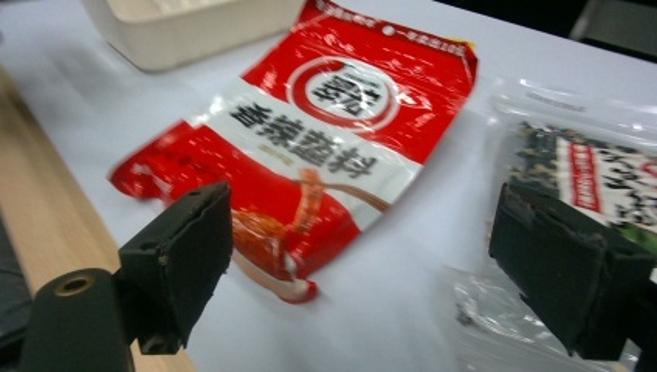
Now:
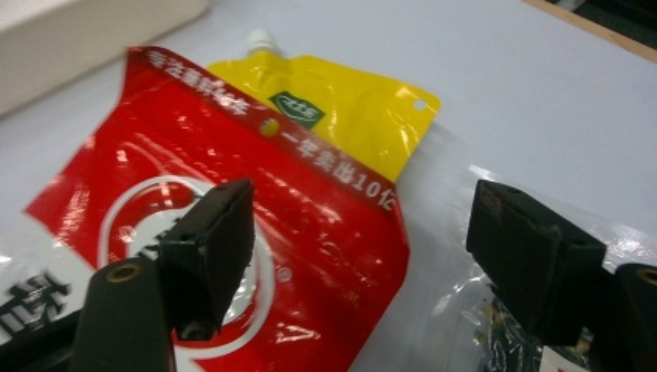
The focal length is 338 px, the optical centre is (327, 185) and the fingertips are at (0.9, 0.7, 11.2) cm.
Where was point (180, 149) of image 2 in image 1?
[334, 46]
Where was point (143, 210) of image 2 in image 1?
[313, 73]
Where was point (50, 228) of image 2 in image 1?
[255, 85]
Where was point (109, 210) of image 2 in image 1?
[291, 75]
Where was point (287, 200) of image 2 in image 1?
[402, 60]
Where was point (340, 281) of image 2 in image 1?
[436, 91]
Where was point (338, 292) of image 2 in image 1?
[437, 96]
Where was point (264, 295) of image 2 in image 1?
[394, 100]
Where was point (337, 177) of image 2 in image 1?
[430, 46]
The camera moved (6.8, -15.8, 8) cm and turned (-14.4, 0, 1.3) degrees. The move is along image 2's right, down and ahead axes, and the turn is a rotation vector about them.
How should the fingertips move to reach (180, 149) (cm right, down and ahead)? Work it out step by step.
Same point in image 1: (334, 46)
Lens distortion: small
With the camera's turn undone = (334, 46) rotated by (14.4, 0, -1.3) degrees = (330, -68)
Disparity in y = -68 - 149 = -217 px
Pixels from centre = -68 - 185 = -253 px
Depth = (focal length * move down - pixels from centre * move ahead) / disparity = (338 * (-15.8) - (-253) * 8) / (-217) = (-5340.4 - (-2024)) / (-217) = -3316.4 / (-217) = 15.3 cm
Right of the camera = (x - centre x) * depth / focal length = (180 - 327) * 15.3 / 338 = -6.7 cm
Down from the camera = (y - centre y) * depth / focal length = (149 - 185) * 15.3 / 338 = -1.6 cm
From the fingertips = (right, down, depth) - fingertips = (-6.7, -1.6, 15.3) - (0.9, 0.7, 11.2) = (-7.6, -2.3, 4.1) cm
Between the fingers? no
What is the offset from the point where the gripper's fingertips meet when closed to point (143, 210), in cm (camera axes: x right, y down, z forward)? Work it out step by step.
Same point in image 1: (313, 73)
Lens distortion: small
With the camera's turn undone = (313, 73) rotated by (14.4, 0, -1.3) degrees = (307, -32)
Disparity in y = -32 - 210 = -242 px
Pixels from centre = -32 - 185 = -217 px
Depth = (focal length * move down - pixels from centre * move ahead) / disparity = (338 * (-15.8) - (-217) * 8) / (-242) = (-5340.4 - (-1736)) / (-242) = -3604.4 / (-242) = 14.9 cm
Right of the camera = (x - centre x) * depth / focal length = (143 - 327) * 14.9 / 338 = -8.1 cm
Down from the camera = (y - centre y) * depth / focal length = (210 - 185) * 14.9 / 338 = 1.1 cm
From the fingertips = (right, down, depth) - fingertips = (-8.1, 1.1, 14.9) - (0.9, 0.7, 11.2) = (-9.0, 0.4, 3.7) cm
Between the fingers? no
